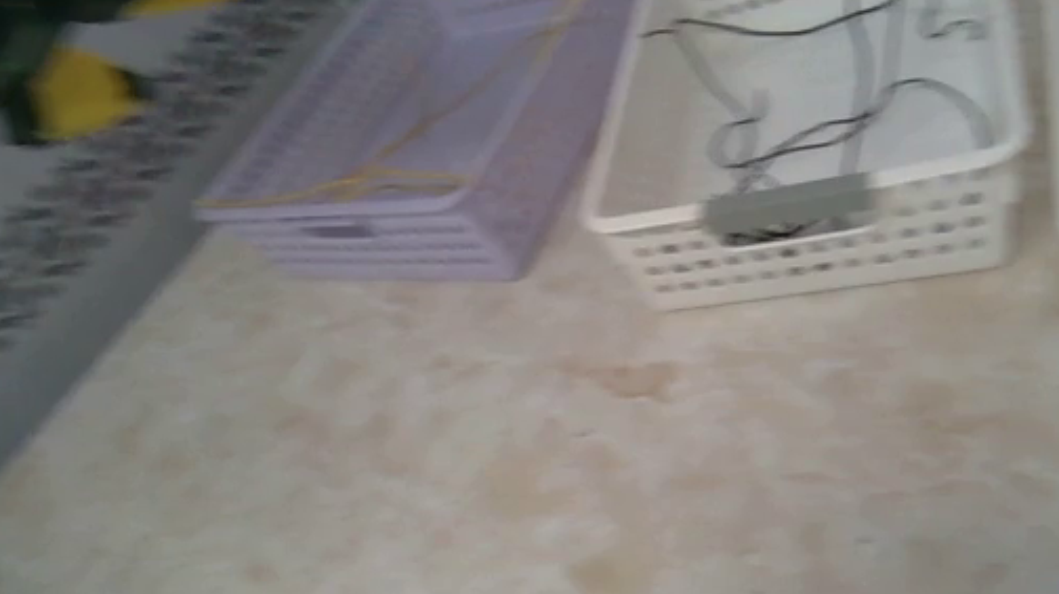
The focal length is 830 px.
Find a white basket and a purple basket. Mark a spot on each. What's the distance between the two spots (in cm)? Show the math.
White basket: pixel (942, 189), depth ≈ 36.6 cm
Purple basket: pixel (448, 22), depth ≈ 78.0 cm
Gap in the image plane ≈ 41.8 cm
Depth gap = 78.0 − 36.6 = 41.4 cm
Total distance = √(gap in the image plane² + depth gap²) = √(41.8² + 41.4²) = 58.8 cm
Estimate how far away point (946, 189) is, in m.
0.366
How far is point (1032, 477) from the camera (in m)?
0.348
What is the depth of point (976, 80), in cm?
49.3
